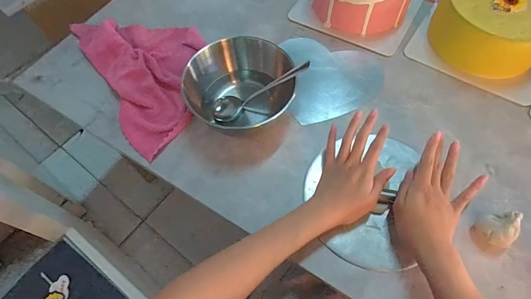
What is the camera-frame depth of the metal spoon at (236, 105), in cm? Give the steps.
Edge pixels: (212, 107), (310, 65)
Actual size parallel to the image plane ≈ 15.8 cm
Apparent size = √((310 − 212)² + (107 − 65)²) = 107 px
Focal length ≈ 320 px
Distance = focal length × actual size / apparent size = 320 × 15.8 / 107 = 47.3 cm
